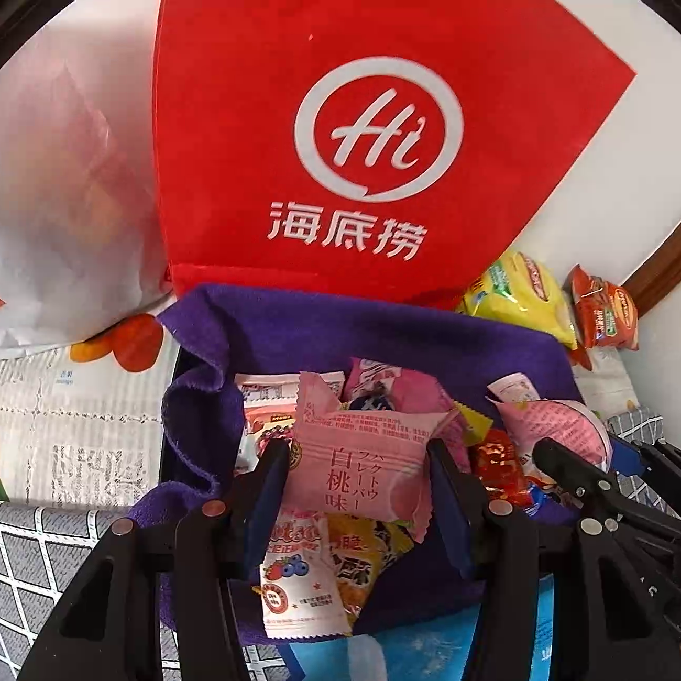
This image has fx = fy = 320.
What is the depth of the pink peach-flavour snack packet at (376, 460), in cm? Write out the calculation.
Real size: about 4.5 cm
Opposite edges: (294, 438), (427, 474)
Apparent size = sqrt((427 - 294)^2 + (474 - 438)^2) = 138 px
Distance = focal length * real size / apparent size = 320 * 4.5 / 138 = 10.4 cm
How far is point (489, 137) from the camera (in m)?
0.13
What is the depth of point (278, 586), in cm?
10.2
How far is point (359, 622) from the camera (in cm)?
12.0
